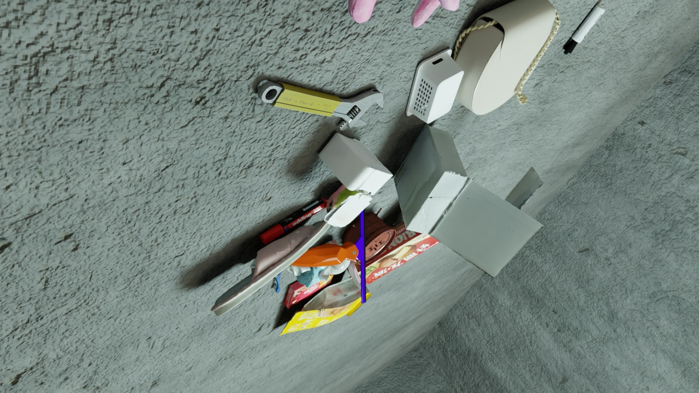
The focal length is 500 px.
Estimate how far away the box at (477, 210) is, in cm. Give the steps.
Endpoints: (402, 162), (534, 235)
Actual size ~ 30.2 cm
Size in the image = sqrt((534 - 402)**2 + (235 - 162)**2) = 151 px
Distance from the camera = focal length * actual size / size in the image = 500 * 30.2 / 151 = 100.0 cm
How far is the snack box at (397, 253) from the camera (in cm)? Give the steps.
Endpoints: (366, 282), (436, 240)
Actual size ~ 21.3 cm
Size in the image = sqrt((436 - 366)**2 + (282 - 240)**2) = 82 px
Distance from the camera = focal length * actual size / size in the image = 500 * 21.3 / 82 = 129.9 cm
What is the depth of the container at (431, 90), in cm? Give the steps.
Endpoints: (450, 48), (424, 122)
Actual size ~ 14.1 cm
Size in the image = sqrt((450 - 424)**2 + (122 - 48)**2) = 78 px
Distance from the camera = focal length * actual size / size in the image = 500 * 14.1 / 78 = 90.4 cm
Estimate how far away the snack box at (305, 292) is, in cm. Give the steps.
Endpoints: (283, 304), (332, 276)
Actual size ~ 14.0 cm
Size in the image = sqrt((332 - 283)**2 + (304 - 276)**2) = 56 px
Distance from the camera = focal length * actual size / size in the image = 500 * 14.0 / 56 = 125.0 cm
